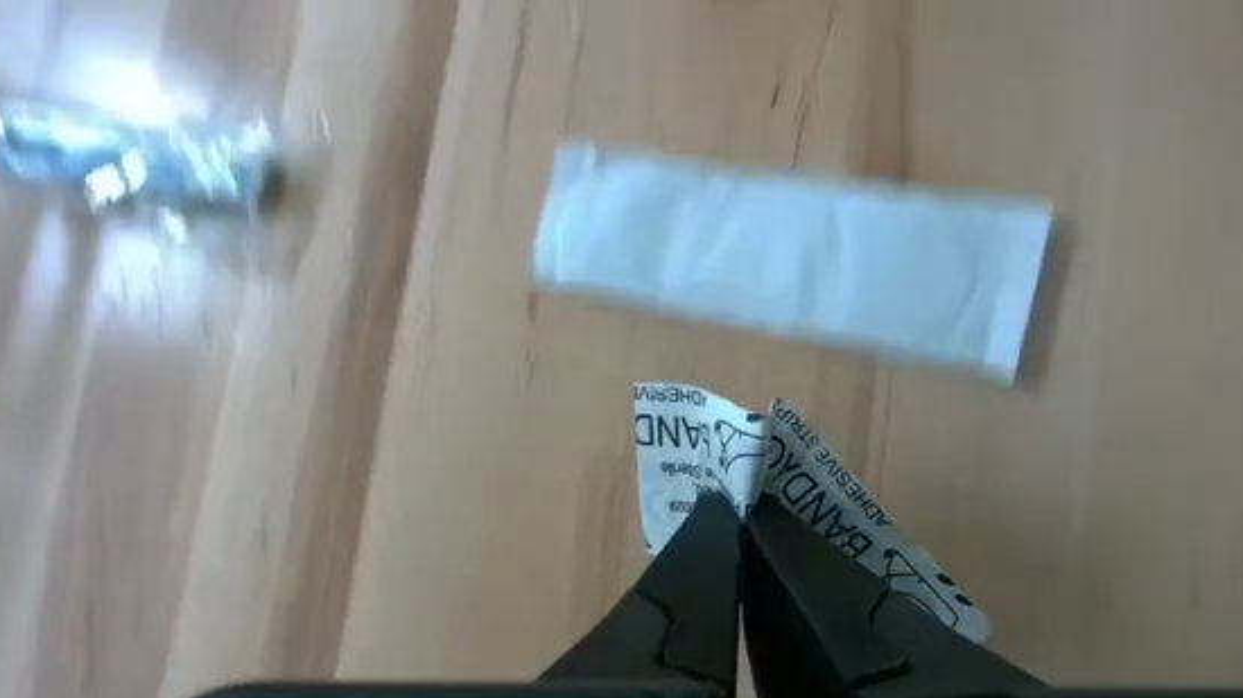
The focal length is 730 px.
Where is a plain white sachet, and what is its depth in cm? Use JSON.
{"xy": [871, 267], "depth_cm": 12.6}
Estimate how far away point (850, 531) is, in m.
0.106
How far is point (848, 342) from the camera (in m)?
0.126
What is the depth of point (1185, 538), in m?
0.108
